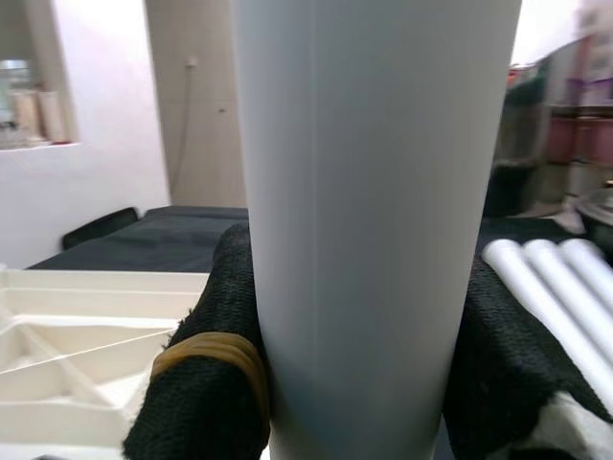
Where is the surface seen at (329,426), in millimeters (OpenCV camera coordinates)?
(3, 32, 61)

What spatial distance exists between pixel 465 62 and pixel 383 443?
59mm

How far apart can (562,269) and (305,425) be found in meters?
0.52

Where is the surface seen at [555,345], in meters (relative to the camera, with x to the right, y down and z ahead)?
(0.037, 0.018, 0.058)

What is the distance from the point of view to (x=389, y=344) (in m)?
0.06

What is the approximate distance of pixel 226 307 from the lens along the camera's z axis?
63 millimetres

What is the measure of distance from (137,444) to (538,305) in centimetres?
45.9

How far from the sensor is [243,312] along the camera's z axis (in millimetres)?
63

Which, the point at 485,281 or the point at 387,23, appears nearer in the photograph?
the point at 387,23

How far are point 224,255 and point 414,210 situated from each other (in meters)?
0.04

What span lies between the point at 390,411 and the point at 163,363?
3.5cm

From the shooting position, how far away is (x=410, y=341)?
5.6cm

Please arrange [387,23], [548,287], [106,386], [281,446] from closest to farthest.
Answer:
[387,23]
[281,446]
[106,386]
[548,287]

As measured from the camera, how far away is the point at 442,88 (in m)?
0.05

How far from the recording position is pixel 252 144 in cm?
6.0

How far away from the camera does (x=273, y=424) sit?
0.07 m

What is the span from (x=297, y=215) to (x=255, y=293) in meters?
0.02

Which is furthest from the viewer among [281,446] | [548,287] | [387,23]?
[548,287]

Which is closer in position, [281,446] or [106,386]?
[281,446]

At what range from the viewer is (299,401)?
0.06 metres

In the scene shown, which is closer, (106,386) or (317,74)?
(317,74)

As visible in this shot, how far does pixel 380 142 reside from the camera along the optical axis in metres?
0.05

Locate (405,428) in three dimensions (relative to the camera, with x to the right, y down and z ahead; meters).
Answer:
(0.016, 0.033, 0.063)
